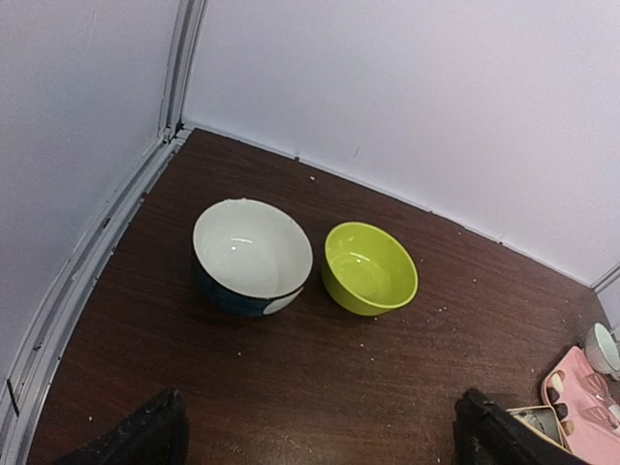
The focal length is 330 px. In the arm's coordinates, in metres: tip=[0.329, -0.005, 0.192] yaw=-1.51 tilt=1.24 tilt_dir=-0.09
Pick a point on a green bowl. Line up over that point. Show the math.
Green bowl: pixel (369, 270)
Where the gripper would land: (232, 459)
Offset right in the image ≈ 0.131 m
Offset up in the image ≈ 0.225 m
Image right, in the arm's axes = (cos(yaw), sin(yaw)) = (cos(-1.51), sin(-1.51)) = (0.061, -0.998)
Image up, in the arm's axes = (-sin(yaw), cos(yaw)) = (0.998, 0.061)
Move = offset right × image right + offset up × image up = 0.131 × (0.061, -0.998) + 0.225 × (0.998, 0.061) = (0.233, -0.117) m
New position = tip + move = (0.329, -0.005) + (0.233, -0.117) = (0.562, -0.122) m
Distance to move = √(0.233² + (-0.117)²) = 0.261 m
Already lined up (within 0.02 m)? 0.261 ≥ 0.02, so no
